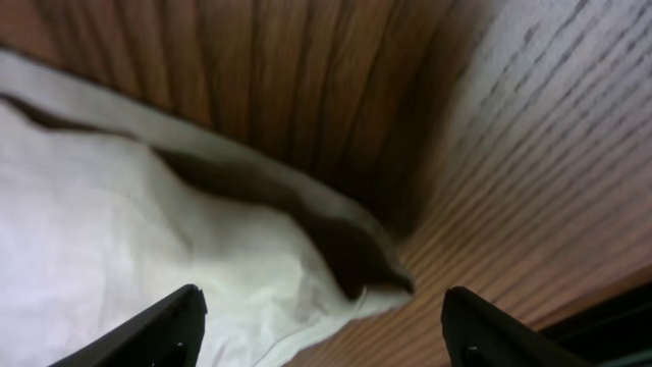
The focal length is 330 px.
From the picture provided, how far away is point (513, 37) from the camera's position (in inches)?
2.50

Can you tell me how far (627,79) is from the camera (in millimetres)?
67

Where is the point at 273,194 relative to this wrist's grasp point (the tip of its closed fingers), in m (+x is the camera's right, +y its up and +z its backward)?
(-0.015, 0.031, -0.006)

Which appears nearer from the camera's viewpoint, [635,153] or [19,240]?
[635,153]

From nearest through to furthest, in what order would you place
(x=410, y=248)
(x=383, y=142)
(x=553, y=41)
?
(x=553, y=41) < (x=383, y=142) < (x=410, y=248)

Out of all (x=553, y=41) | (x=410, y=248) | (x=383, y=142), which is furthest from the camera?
(x=410, y=248)

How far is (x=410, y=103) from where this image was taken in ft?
0.248

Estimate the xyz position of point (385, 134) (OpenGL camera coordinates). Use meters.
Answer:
(0.016, 0.012, -0.082)

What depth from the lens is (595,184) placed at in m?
0.087

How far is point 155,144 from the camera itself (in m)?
0.091

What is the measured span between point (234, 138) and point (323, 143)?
0.077 ft

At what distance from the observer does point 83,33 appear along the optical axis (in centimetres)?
7.1

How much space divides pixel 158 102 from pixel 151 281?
8.7cm

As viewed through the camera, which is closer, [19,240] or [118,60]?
[118,60]

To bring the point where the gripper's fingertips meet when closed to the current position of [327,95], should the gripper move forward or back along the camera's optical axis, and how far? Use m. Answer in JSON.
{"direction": "back", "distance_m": 0.019}

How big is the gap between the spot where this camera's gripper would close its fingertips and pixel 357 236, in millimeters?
25

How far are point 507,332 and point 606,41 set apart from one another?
59 mm

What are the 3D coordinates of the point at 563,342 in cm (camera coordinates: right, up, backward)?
(10.6, -7.0, -14.4)

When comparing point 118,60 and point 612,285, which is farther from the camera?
point 612,285

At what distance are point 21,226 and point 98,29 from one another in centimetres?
9.8

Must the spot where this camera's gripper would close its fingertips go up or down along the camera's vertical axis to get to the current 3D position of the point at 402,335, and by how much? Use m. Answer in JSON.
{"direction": "down", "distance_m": 0.044}

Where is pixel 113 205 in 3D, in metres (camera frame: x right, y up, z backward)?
(-0.068, -0.008, -0.107)

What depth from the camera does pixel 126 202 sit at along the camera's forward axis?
105mm

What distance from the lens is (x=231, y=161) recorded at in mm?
93

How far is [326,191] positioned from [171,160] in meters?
0.045

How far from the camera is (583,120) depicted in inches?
2.93

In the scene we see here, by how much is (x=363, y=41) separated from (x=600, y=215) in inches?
3.42
